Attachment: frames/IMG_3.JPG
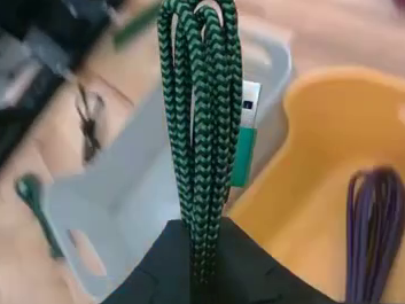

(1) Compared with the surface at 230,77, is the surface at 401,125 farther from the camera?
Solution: yes
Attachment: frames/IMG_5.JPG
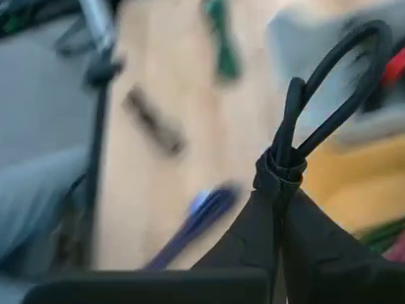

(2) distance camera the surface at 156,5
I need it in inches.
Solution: Seen from the camera, the surface at 156,5 lies at a depth of 19.6 inches.
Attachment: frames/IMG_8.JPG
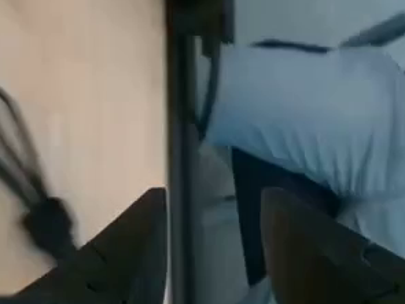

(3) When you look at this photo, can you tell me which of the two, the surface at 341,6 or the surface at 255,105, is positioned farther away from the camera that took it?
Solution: Between the surface at 341,6 and the surface at 255,105, the object deeper in the scene is the surface at 341,6.
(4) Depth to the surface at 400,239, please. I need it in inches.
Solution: In camera coordinates, the surface at 400,239 has a depth of 23.7 inches.
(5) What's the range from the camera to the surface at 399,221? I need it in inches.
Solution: By my estimate, the surface at 399,221 is 23.8 inches from the camera.
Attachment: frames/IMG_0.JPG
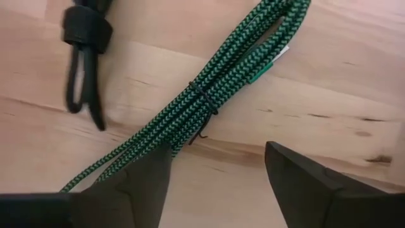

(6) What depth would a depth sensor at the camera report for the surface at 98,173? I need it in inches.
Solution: The range from the camera to the surface at 98,173 is 4.7 inches.
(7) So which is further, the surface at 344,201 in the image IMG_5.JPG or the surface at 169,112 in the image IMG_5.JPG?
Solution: Ranking the surface at 344,201 in the image IMG_5.JPG and the surface at 169,112 in the image IMG_5.JPG by depth, the farther comes out as the surface at 169,112 in the image IMG_5.JPG.
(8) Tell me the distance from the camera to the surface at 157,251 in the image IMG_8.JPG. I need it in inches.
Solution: The depth of the surface at 157,251 in the image IMG_8.JPG is 3.4 inches.
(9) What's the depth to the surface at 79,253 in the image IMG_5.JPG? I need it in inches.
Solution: The camera depth at the surface at 79,253 in the image IMG_5.JPG is 12.9 inches.
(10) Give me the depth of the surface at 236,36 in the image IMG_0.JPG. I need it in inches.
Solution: From the lens, the surface at 236,36 in the image IMG_0.JPG is about 4.1 inches away.
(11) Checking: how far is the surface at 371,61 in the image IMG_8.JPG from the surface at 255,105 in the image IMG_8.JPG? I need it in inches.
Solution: Between the surface at 371,61 in the image IMG_8.JPG and the surface at 255,105 in the image IMG_8.JPG, the distance is 7.7 inches.
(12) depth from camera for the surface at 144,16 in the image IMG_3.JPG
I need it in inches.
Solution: The surface at 144,16 in the image IMG_3.JPG has a depth from the camera of 18.8 inches.
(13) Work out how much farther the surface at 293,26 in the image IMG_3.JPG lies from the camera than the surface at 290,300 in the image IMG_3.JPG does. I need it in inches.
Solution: The surface at 293,26 in the image IMG_3.JPG is more remote from the camera than the surface at 290,300 in the image IMG_3.JPG by 10.9 inches.
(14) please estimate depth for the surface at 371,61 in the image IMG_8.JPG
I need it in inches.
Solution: Measured from the camera, the surface at 371,61 in the image IMG_8.JPG is 25.4 inches away.
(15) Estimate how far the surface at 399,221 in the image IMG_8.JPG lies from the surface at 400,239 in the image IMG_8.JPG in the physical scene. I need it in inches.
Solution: The surface at 400,239 in the image IMG_8.JPG and the surface at 399,221 in the image IMG_8.JPG are 0.9 inches apart.
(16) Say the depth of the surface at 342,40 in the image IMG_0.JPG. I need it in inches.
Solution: Measured from the camera, the surface at 342,40 in the image IMG_0.JPG is 4.5 inches away.
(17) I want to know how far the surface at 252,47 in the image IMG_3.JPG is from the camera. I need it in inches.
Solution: The estimated depth of the surface at 252,47 in the image IMG_3.JPG from the camera is 10.3 inches.
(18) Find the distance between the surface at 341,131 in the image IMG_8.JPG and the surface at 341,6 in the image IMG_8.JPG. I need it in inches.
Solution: The vector from the surface at 341,131 in the image IMG_8.JPG to the surface at 341,6 in the image IMG_8.JPG has a length of 48.1 inches.
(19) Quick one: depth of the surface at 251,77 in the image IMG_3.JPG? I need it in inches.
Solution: The z-distance from the camera to the surface at 251,77 in the image IMG_3.JPG is 12.0 inches.
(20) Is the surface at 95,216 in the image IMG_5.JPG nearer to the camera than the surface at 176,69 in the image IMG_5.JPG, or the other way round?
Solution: Between the surface at 176,69 in the image IMG_5.JPG and the surface at 95,216 in the image IMG_5.JPG, the lens is nearest to the surface at 95,216 in the image IMG_5.JPG.
